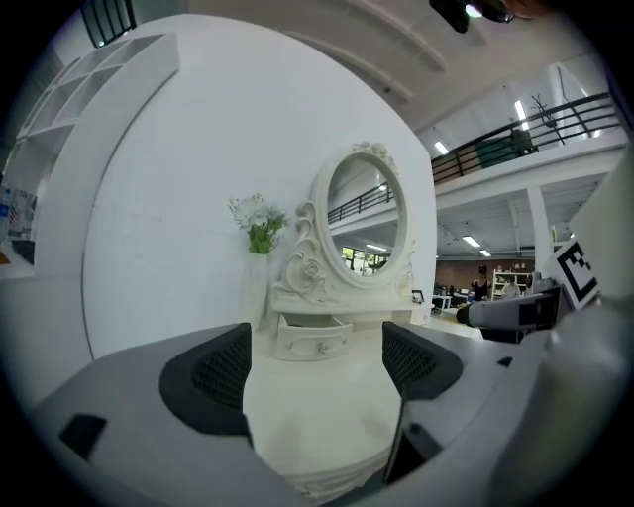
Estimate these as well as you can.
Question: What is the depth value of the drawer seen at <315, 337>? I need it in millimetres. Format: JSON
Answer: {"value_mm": 277}

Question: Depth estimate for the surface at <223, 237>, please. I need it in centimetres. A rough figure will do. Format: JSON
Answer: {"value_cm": 44}

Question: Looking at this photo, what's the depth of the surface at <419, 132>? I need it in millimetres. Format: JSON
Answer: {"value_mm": 3166}

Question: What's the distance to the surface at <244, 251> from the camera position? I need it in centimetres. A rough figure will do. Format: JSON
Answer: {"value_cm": 47}

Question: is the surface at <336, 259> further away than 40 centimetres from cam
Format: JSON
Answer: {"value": true}

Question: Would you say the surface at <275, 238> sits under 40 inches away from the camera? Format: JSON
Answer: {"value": true}

